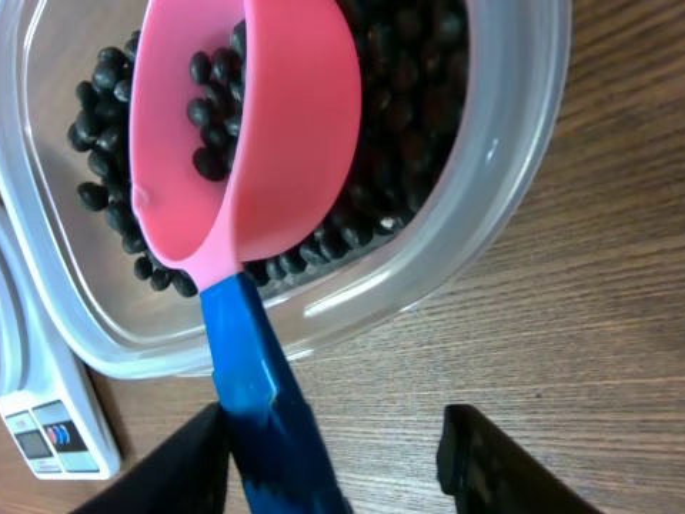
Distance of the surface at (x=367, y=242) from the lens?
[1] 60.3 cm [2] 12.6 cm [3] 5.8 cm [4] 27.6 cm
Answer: 2
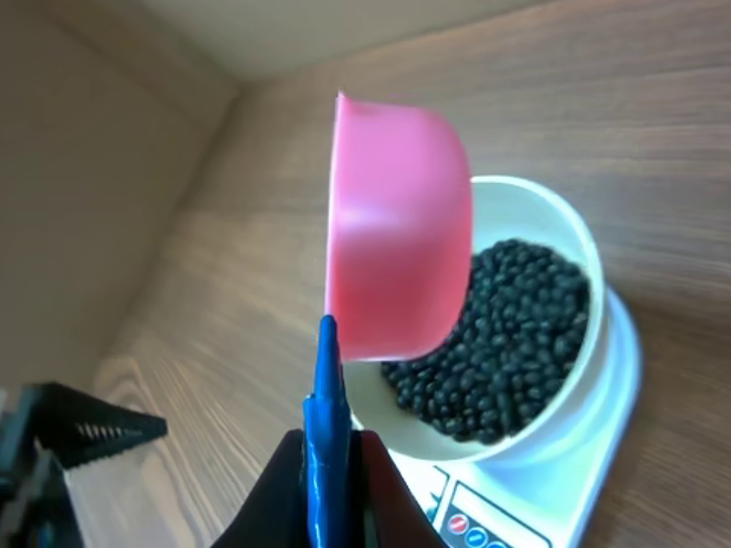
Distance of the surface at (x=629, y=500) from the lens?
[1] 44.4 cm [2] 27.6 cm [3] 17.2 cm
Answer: 2
